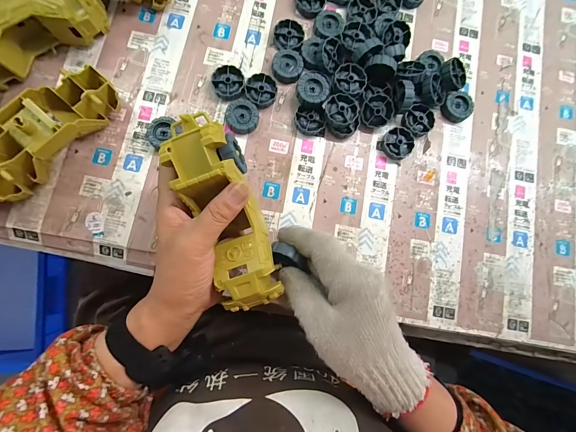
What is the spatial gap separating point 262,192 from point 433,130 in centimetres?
23.8

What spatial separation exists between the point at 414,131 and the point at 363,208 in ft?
0.39

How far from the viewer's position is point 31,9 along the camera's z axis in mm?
304

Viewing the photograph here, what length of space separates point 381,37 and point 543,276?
0.37m

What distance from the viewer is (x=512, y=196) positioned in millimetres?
380

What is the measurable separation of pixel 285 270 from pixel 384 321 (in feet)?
0.31

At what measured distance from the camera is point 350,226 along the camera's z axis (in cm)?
35.5

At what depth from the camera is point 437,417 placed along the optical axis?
241 millimetres

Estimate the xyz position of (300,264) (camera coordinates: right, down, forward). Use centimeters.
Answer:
(1.2, 4.5, 27.1)

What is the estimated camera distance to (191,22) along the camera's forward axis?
0.37m

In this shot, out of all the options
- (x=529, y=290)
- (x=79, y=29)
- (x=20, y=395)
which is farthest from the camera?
(x=529, y=290)

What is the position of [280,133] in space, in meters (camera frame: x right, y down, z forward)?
(-0.009, -0.101, 0.360)

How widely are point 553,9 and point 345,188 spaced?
1.384ft

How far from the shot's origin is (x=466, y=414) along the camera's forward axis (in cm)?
24.5

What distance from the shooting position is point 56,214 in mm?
330

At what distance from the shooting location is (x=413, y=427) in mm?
242

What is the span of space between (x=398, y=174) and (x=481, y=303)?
18.7cm

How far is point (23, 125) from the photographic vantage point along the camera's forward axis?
0.28m

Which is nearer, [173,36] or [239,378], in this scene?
[239,378]

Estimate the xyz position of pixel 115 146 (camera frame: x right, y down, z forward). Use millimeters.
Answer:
(-204, -82, 344)

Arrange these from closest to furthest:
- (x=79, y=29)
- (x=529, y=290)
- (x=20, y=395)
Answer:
(x=20, y=395) → (x=79, y=29) → (x=529, y=290)

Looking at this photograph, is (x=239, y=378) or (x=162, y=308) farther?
(x=239, y=378)

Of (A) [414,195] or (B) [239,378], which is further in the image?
(A) [414,195]
